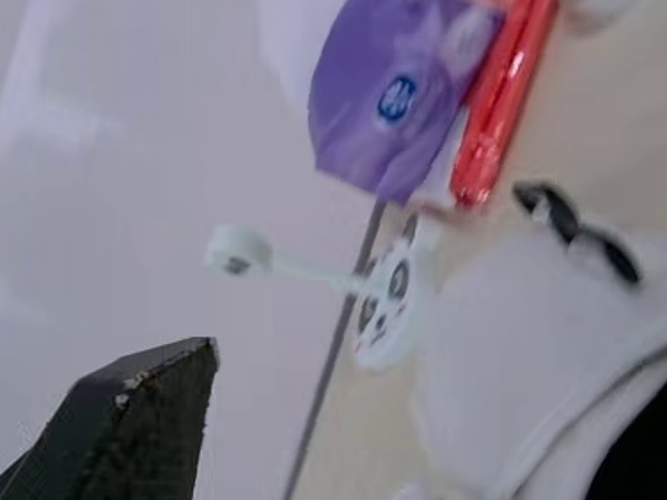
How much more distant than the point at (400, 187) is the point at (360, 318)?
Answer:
11.5 cm.
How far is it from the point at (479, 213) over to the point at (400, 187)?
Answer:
5.7 cm.
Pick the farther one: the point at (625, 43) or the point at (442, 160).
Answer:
The point at (442, 160).
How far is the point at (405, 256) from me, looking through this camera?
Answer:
45.2 cm.
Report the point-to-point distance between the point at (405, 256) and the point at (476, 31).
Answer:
14.4 cm.
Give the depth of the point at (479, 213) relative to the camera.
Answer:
39.5 cm.
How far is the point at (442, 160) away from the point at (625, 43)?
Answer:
13.3 cm.
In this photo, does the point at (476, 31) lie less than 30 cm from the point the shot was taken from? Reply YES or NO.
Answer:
NO.
